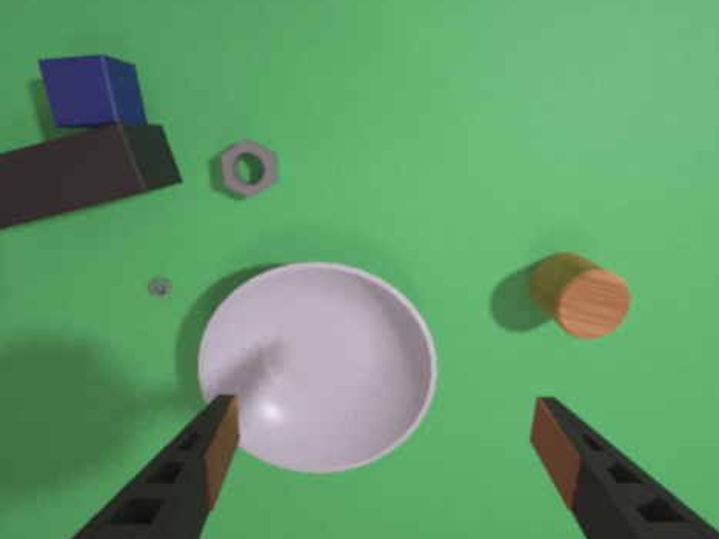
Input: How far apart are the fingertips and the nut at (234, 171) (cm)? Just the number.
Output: 15
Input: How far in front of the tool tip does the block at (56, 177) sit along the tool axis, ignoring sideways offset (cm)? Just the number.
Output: 9
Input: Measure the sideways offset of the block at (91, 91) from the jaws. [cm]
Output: 13 to the left
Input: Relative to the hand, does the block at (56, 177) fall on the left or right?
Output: left
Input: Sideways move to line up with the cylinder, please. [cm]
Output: 10 to the right
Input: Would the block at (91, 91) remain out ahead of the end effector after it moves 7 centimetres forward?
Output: yes
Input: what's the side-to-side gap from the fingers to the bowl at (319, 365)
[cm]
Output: 3 to the left
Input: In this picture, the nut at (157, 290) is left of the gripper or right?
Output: left
